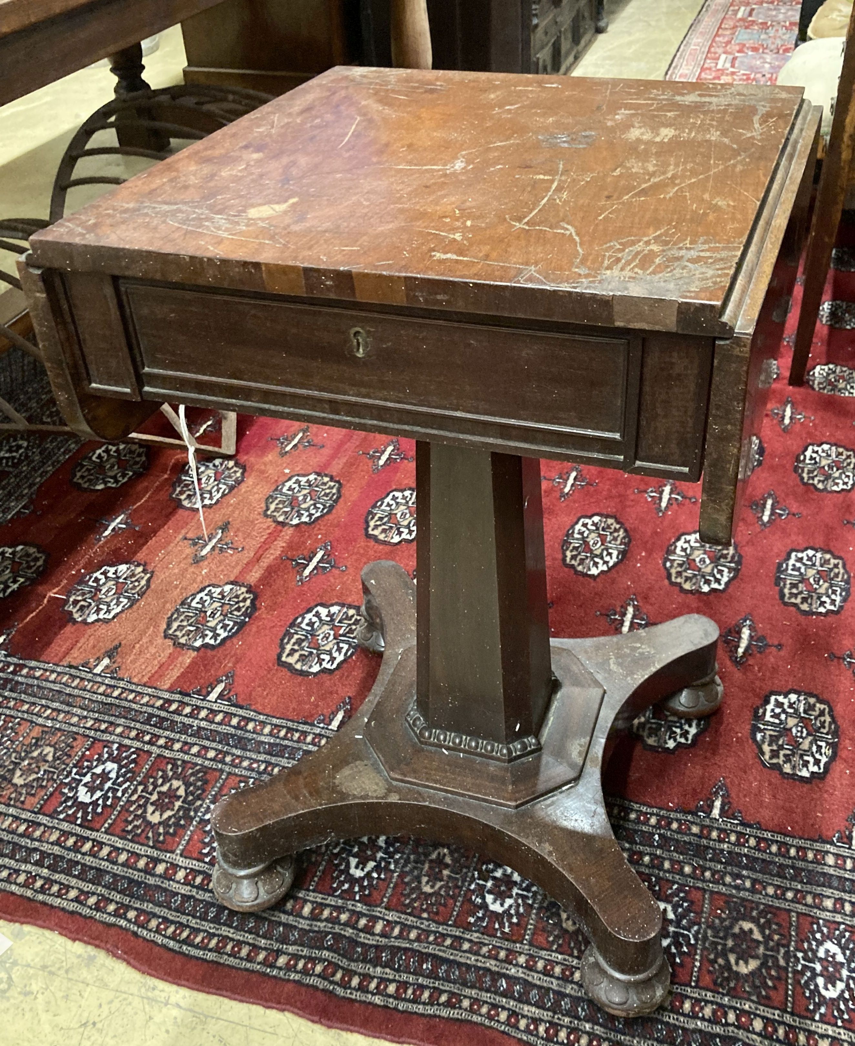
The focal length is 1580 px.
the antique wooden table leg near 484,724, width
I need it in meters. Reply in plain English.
Something like 0.48m.
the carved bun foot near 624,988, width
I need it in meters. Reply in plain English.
Something like 0.07m.
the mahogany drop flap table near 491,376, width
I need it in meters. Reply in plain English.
Something like 0.55m.
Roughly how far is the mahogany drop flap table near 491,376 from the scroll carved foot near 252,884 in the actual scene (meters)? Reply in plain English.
Straight line: 0.61m.
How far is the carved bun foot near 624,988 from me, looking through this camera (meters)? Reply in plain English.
Around 1.38m.
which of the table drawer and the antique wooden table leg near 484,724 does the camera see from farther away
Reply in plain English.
the antique wooden table leg
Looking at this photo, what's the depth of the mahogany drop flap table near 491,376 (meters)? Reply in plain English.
Around 1.16m.
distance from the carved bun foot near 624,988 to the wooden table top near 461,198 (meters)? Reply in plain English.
~0.69m
